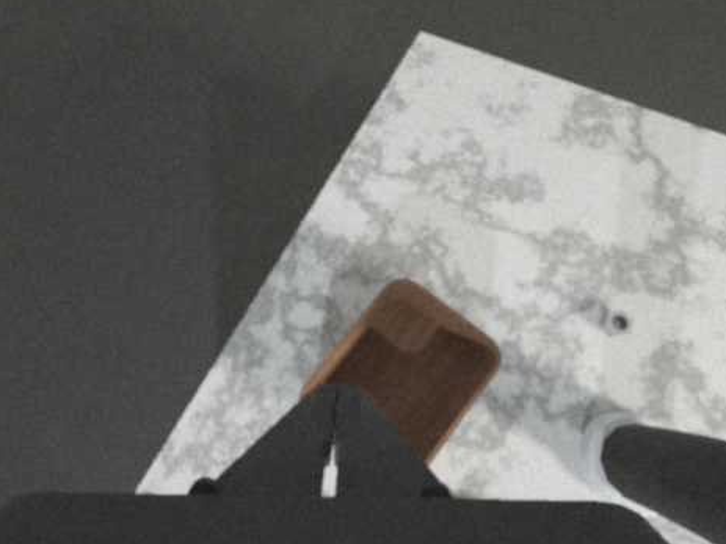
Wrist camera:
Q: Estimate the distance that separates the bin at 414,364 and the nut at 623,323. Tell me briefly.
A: 23.1 cm
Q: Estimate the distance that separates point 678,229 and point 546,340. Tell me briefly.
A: 21.1 cm
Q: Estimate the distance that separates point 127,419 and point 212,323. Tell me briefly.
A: 37.8 cm
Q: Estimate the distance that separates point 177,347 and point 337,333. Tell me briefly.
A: 94.1 cm
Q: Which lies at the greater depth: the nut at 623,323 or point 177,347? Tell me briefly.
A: Point 177,347, it's more distant.
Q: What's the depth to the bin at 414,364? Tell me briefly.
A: I'd say 40.6 cm.
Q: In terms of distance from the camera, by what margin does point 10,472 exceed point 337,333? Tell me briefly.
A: 62.8 cm more distance.
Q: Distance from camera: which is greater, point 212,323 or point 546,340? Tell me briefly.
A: Point 212,323 lies farther out.
